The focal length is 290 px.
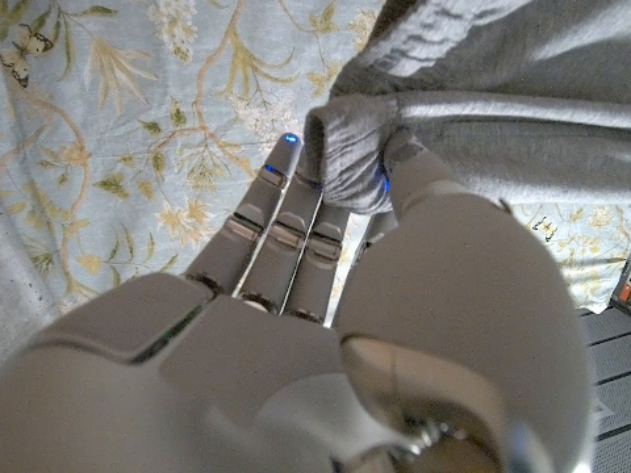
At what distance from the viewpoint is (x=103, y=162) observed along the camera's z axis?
540mm

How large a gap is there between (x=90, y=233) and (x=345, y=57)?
573 millimetres

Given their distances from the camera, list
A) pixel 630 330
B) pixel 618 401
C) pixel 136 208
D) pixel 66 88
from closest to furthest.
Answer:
pixel 66 88
pixel 136 208
pixel 618 401
pixel 630 330

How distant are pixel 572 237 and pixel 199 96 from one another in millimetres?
1011

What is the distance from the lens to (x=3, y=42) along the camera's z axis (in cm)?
46.3

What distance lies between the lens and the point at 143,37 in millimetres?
484

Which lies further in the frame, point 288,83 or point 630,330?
point 630,330

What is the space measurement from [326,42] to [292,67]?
72mm

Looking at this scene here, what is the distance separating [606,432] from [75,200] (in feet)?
6.745

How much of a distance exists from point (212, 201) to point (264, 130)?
167 mm

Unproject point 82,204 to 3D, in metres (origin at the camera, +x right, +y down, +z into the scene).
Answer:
(-0.430, -0.054, 0.559)

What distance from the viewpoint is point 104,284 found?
622mm

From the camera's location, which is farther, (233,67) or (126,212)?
(126,212)

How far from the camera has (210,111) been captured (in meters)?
0.537

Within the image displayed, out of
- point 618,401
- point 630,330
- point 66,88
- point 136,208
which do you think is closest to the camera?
point 66,88

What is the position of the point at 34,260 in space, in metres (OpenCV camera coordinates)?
(-0.539, 0.045, 0.583)

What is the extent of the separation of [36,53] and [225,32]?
284mm

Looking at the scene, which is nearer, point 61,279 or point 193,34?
point 193,34

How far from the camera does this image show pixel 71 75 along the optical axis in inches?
19.17

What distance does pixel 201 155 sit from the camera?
0.561 m

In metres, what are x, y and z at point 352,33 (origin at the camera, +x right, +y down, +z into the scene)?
(0.068, -0.334, 0.532)

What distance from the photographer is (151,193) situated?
57.1cm

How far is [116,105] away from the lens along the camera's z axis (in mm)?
512
